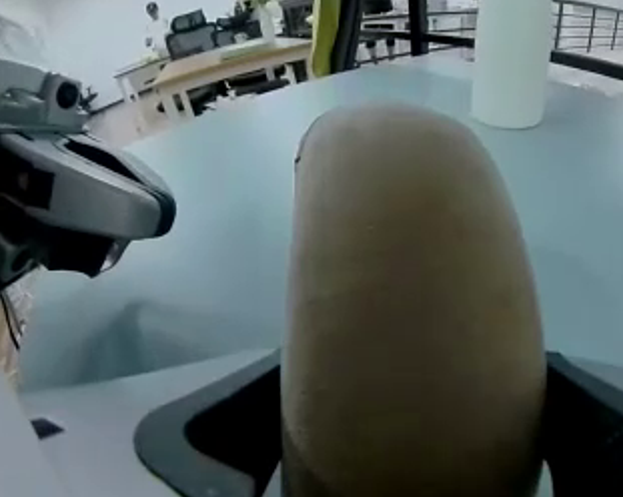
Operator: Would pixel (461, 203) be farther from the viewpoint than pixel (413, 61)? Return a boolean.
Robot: False
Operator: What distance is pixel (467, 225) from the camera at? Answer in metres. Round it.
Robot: 0.09 meters.
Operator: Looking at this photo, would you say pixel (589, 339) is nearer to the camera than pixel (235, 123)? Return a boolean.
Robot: True
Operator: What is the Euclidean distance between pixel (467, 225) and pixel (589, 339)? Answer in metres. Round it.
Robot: 0.11 meters.
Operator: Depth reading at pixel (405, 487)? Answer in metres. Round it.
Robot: 0.07 meters.
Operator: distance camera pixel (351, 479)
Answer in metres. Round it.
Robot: 0.08 meters.
